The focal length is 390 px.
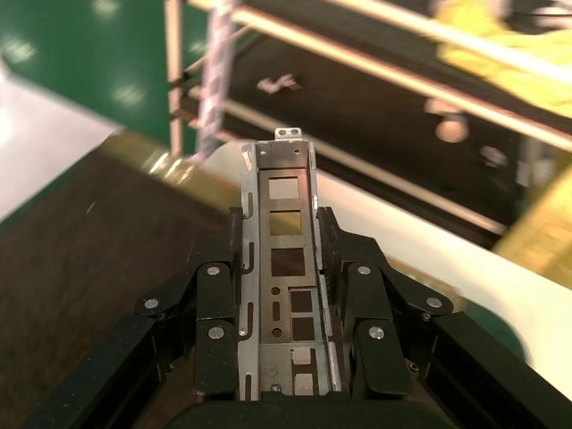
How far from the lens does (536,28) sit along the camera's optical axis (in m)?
0.765

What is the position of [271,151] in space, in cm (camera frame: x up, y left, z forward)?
(2.9, 0.7, 18.0)

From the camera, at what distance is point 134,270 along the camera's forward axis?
374mm

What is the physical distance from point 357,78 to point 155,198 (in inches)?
49.11

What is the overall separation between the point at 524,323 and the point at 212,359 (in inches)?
23.23

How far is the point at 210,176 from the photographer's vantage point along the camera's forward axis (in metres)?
0.460

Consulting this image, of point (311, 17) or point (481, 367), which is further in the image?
point (311, 17)

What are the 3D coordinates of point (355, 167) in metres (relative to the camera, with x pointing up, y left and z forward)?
(0.148, -0.216, 1.249)

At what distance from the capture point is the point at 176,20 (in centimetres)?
101.2

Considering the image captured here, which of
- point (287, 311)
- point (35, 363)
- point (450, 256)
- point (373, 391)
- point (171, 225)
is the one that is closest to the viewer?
point (373, 391)

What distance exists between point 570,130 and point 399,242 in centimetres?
54.5

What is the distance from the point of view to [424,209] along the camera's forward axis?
1213 mm

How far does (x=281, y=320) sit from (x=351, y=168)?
113.9cm

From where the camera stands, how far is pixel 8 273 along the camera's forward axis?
1.120ft

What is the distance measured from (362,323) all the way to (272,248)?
0.065 meters

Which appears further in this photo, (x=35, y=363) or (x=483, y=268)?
(x=483, y=268)

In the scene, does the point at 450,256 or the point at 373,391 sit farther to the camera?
the point at 450,256

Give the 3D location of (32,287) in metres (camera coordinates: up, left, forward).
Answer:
(-0.067, 0.233, 0.339)

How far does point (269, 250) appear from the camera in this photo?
0.156 m

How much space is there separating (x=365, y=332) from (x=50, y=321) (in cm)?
32.9

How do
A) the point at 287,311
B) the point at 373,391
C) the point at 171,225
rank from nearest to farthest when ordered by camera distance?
1. the point at 373,391
2. the point at 287,311
3. the point at 171,225

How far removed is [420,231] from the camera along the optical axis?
1.949 ft

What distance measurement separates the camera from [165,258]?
1.280 feet
